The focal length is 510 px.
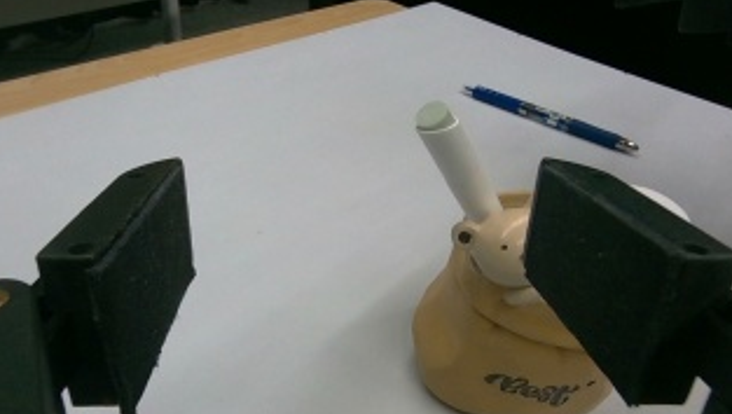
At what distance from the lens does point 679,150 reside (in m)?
0.44

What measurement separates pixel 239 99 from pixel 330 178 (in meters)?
0.13

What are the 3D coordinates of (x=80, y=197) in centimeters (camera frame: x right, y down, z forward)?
(-17.6, -0.6, 29.8)

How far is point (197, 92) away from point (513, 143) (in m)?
0.26

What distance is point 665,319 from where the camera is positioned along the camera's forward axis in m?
0.08

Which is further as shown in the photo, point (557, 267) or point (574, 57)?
point (574, 57)

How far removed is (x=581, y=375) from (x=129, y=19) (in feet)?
7.94

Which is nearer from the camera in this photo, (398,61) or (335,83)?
(335,83)

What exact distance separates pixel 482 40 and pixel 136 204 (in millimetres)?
563

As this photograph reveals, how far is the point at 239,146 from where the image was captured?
0.36 m

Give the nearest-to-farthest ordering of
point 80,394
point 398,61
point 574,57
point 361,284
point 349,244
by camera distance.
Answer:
point 80,394 < point 361,284 < point 349,244 < point 398,61 < point 574,57

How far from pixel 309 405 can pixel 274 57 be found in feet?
1.20

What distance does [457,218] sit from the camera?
330 millimetres

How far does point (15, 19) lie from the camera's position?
1.46 m

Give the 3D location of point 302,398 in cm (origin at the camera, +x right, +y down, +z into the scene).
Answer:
(-2.8, 8.4, 21.8)

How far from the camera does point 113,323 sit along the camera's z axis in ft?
0.23

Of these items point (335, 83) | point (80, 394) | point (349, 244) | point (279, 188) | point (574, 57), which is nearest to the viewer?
point (80, 394)

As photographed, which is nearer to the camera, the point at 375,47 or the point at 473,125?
the point at 473,125

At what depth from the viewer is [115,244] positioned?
7.3cm

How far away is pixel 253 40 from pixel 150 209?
51.0 centimetres

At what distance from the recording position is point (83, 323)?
7.0 cm

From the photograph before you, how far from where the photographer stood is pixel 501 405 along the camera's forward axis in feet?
0.69

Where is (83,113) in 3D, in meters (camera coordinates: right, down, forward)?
(-0.216, -0.072, 0.371)
